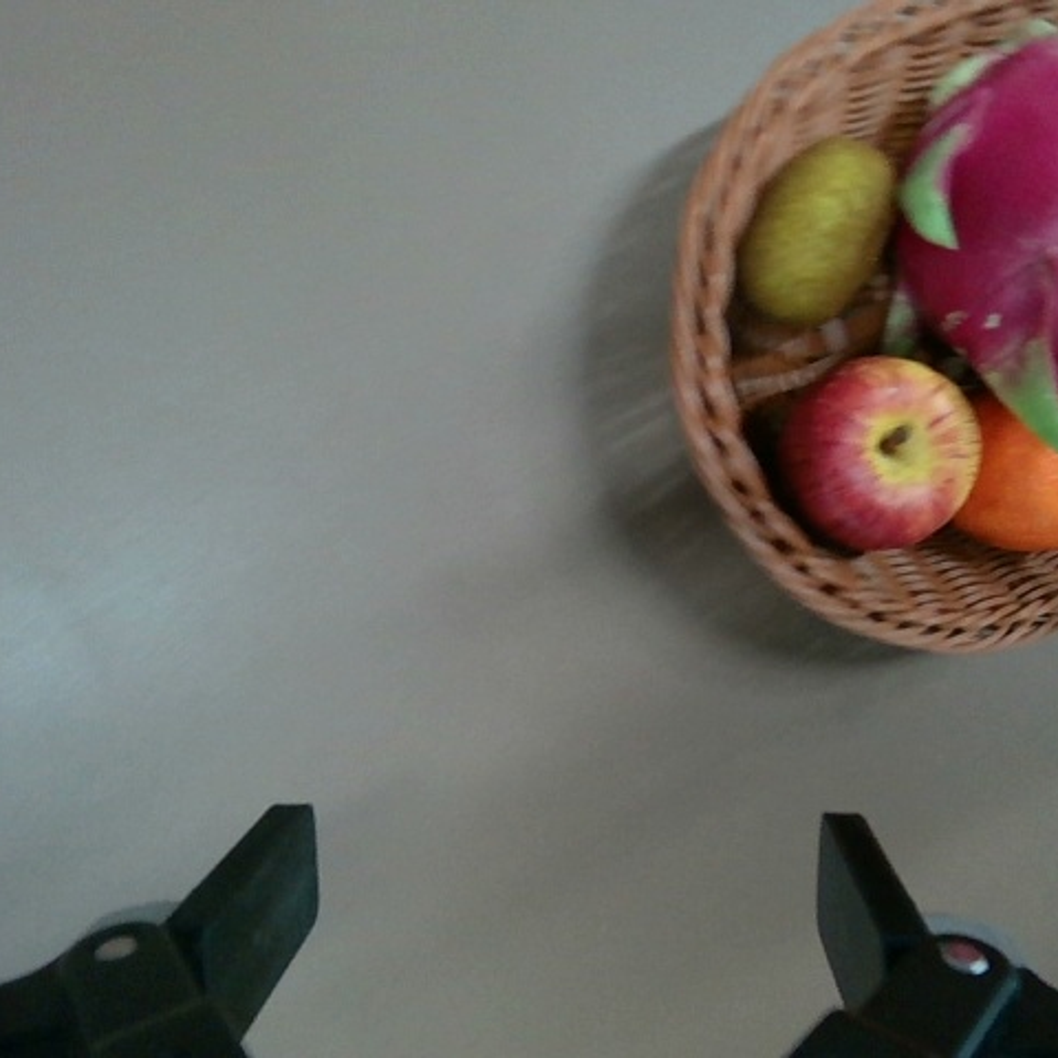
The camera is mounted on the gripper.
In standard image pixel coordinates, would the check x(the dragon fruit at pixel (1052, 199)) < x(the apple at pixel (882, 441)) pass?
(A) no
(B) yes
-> A
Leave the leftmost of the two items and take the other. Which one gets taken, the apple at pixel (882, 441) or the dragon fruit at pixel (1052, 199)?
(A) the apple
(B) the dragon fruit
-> B
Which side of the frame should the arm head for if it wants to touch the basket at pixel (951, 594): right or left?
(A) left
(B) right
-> B
